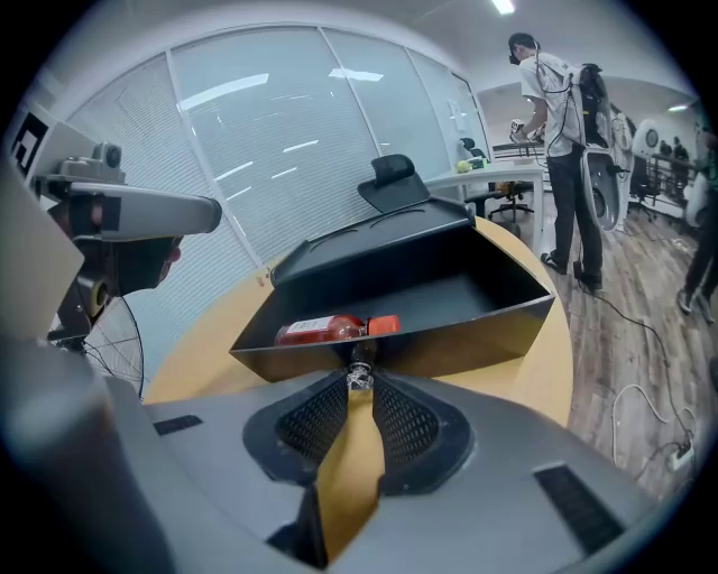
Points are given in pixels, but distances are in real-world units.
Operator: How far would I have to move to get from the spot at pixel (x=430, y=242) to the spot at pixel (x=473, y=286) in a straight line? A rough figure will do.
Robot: 7 centimeters
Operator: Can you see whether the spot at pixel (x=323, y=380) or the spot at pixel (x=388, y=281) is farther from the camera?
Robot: the spot at pixel (x=388, y=281)
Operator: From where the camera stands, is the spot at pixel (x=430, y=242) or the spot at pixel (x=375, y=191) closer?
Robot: the spot at pixel (x=430, y=242)
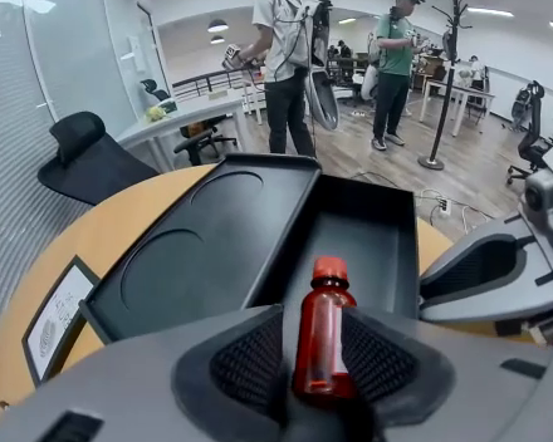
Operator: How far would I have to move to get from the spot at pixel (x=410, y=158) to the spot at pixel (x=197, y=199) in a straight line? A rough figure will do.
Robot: 222 centimeters
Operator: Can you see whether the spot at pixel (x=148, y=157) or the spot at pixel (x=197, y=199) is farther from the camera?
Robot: the spot at pixel (x=148, y=157)
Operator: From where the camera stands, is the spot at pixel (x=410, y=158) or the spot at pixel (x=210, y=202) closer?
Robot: the spot at pixel (x=210, y=202)
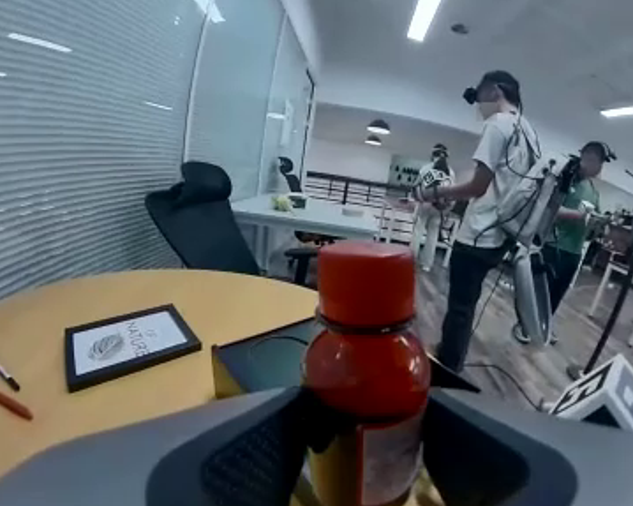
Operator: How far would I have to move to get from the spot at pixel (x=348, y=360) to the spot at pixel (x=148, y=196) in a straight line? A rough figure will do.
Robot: 105 centimeters
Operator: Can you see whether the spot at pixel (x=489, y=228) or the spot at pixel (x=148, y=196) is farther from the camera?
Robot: the spot at pixel (x=489, y=228)
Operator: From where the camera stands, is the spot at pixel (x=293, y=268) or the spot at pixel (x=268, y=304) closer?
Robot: the spot at pixel (x=268, y=304)
